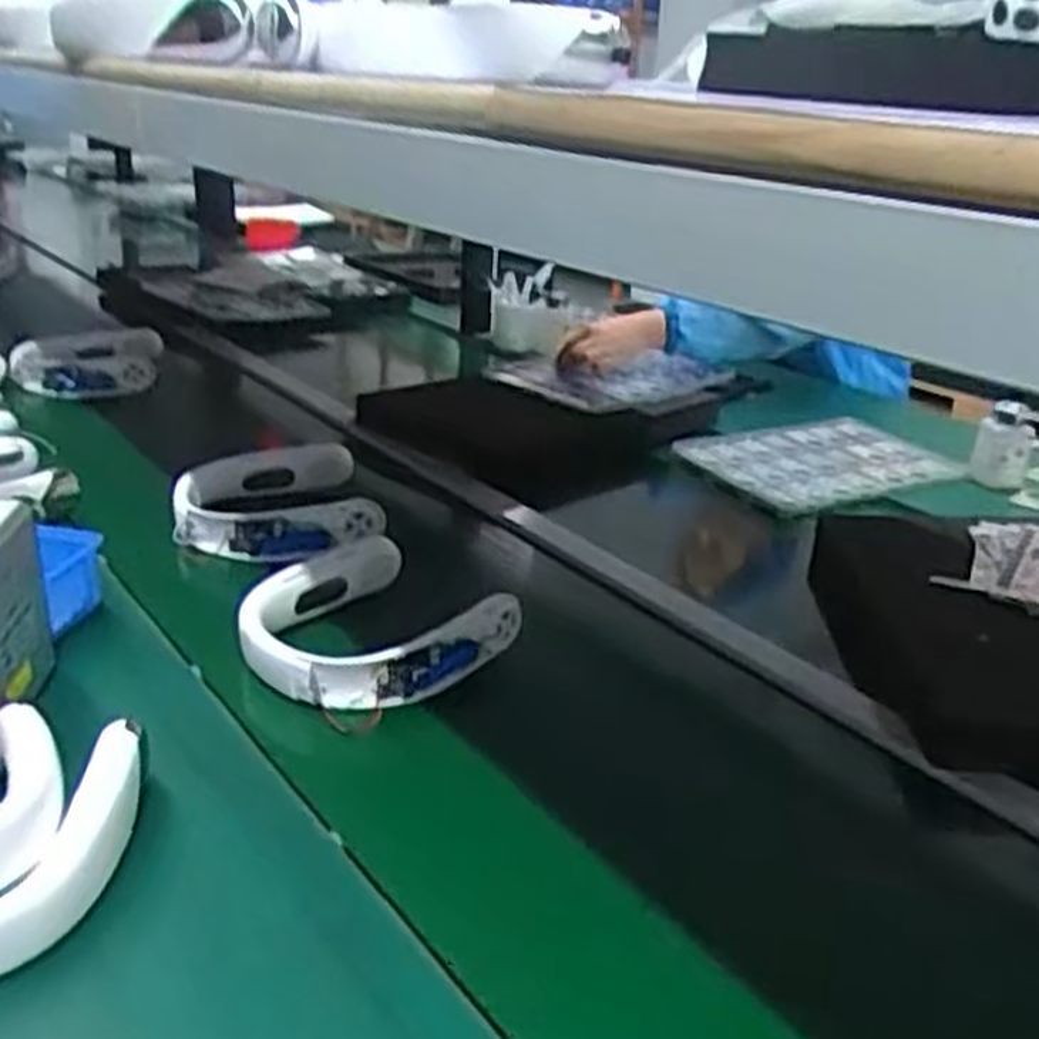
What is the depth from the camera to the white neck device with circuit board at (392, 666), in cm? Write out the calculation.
Edges: (272, 689), (513, 594)
Real size parallel to the image plane ~ 21.6 cm
Size in the image = sqrt((513 - 272)**2 + (689 - 594)**2) = 259 px
Focal length ~ 1100 px
Depth = focal length * real size / size in the image = 1100 * 21.6 / 259 = 91.7 cm
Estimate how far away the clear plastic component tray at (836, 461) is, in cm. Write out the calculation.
Edges: (673, 446), (965, 475)
Real size parallel to the image plane ~ 37.9 cm
Size in the image = sqrt((965 - 673)**2 + (475 - 446)**2) = 293 px
Depth = focal length * real size / size in the image = 1100 * 37.9 / 293 = 142.3 cm
